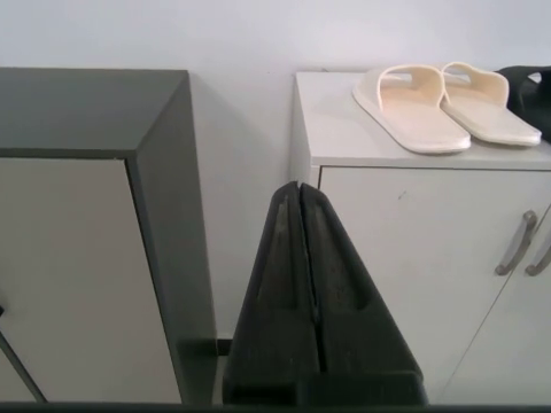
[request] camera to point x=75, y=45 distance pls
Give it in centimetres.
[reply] Somewhere near 58.4 centimetres.
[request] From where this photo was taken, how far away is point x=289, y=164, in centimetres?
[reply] It's about 72.7 centimetres away.
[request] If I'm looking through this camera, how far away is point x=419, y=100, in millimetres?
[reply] Around 472 millimetres.
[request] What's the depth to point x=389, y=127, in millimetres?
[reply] Approximately 420 millimetres.
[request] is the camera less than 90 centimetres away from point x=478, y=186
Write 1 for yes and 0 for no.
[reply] 1
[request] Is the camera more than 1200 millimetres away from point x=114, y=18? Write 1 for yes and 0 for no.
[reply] 0
